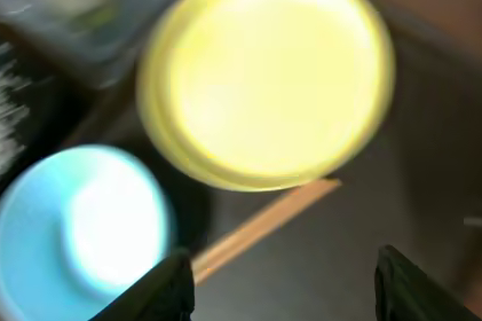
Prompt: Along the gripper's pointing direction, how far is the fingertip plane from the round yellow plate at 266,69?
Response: Roughly 9.0in

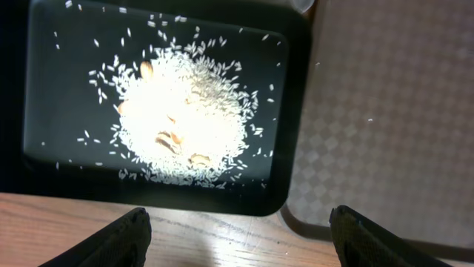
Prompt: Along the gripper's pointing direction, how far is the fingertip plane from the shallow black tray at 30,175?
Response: Roughly 4.7in

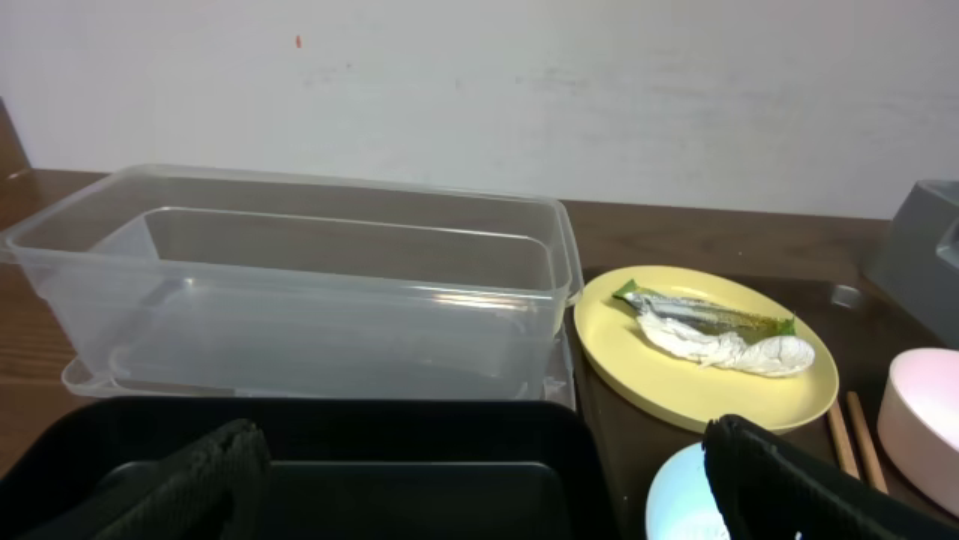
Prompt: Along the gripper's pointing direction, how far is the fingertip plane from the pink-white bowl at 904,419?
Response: Roughly 5.5in

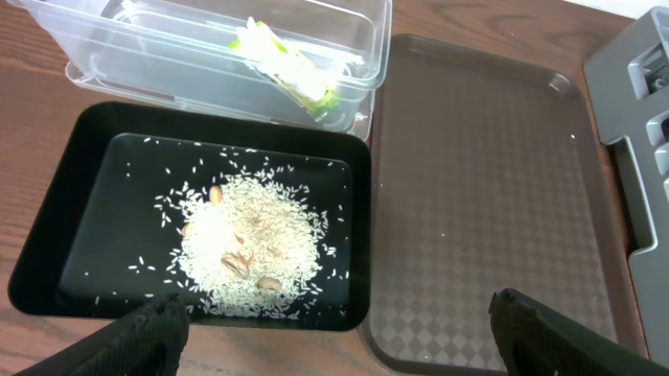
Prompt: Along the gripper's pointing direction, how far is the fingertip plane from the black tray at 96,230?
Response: Roughly 7.2in

